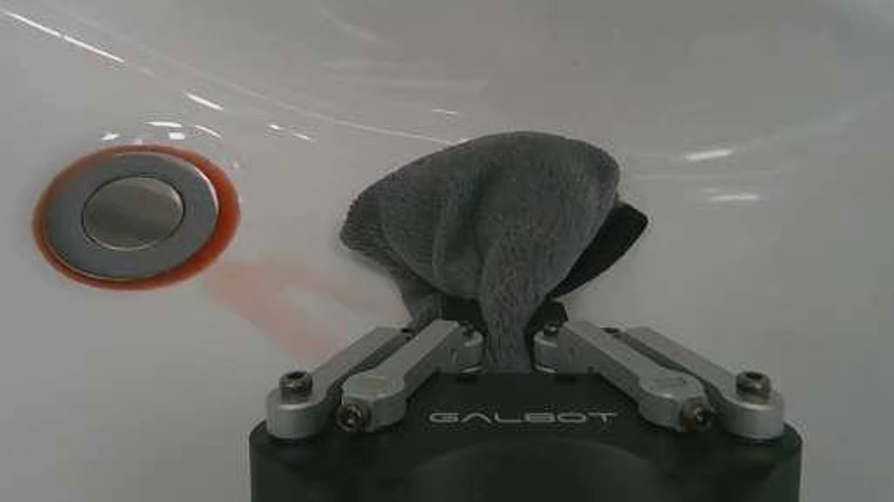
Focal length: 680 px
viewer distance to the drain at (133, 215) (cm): 25
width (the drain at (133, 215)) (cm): 7
